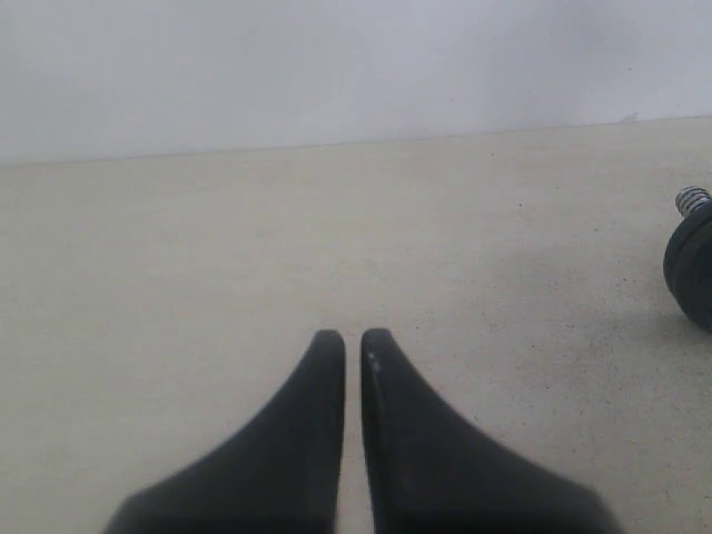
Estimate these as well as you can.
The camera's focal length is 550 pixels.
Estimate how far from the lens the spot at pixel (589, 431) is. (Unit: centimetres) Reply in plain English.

Along the camera's viewing axis, the spot at pixel (589, 431) is 30.7 cm out.

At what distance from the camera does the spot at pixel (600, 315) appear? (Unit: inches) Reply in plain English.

Measured from the camera, the spot at pixel (600, 315) is 15.2 in away.

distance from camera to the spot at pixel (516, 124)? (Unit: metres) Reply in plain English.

Looking through the camera, the spot at pixel (516, 124) is about 0.639 m away.

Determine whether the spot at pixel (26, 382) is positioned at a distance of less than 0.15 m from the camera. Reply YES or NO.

NO

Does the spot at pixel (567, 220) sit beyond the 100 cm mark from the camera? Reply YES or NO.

NO

